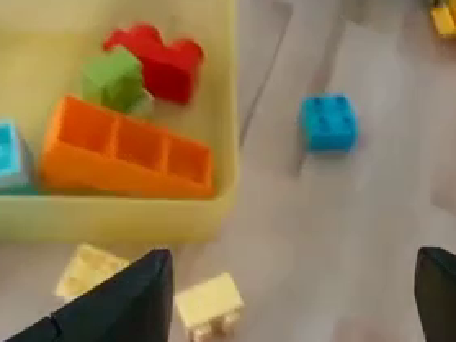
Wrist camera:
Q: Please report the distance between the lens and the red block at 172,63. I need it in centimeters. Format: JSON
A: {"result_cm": 34.7}
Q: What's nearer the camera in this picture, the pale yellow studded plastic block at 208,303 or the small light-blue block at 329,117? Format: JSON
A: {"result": "pale yellow studded plastic block"}
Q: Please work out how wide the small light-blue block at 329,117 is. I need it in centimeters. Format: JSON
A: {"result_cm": 3.6}
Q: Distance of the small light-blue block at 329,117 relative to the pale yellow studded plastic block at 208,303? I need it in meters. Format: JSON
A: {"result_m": 0.151}
